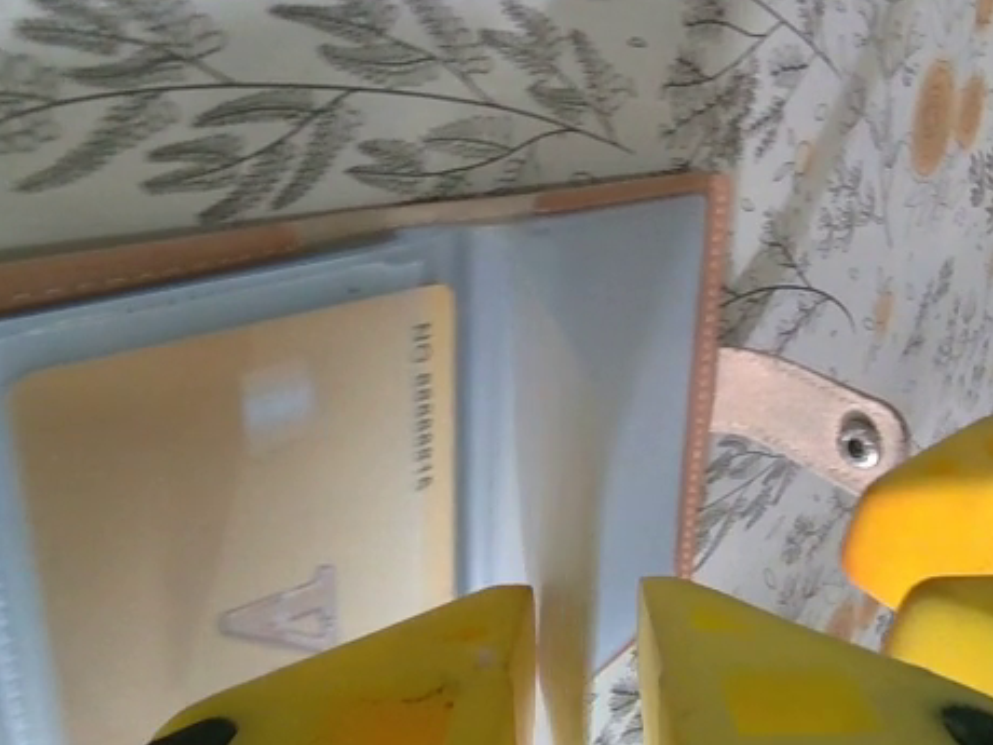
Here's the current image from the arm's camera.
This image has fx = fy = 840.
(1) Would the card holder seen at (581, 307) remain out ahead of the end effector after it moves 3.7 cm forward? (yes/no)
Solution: yes
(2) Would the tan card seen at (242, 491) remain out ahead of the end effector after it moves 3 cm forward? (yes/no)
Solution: no
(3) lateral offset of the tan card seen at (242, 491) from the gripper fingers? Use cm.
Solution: left: 4.1 cm
